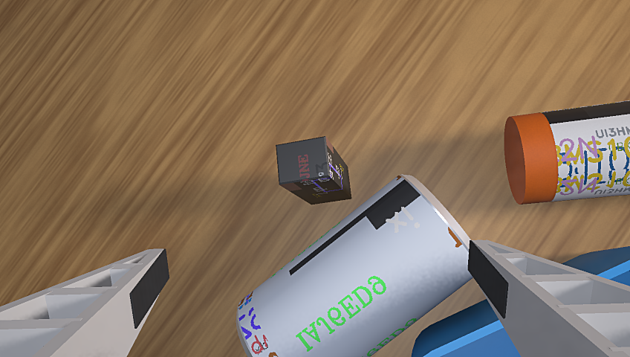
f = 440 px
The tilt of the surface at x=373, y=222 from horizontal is 32 deg.
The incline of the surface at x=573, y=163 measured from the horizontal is 24 deg.
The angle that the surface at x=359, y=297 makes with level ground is 14 deg.
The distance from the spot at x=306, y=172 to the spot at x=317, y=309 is 2.6 inches.
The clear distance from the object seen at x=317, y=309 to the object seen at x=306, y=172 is 0.6 inches.
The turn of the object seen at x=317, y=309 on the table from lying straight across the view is 37 deg.
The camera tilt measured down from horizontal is 71 deg.
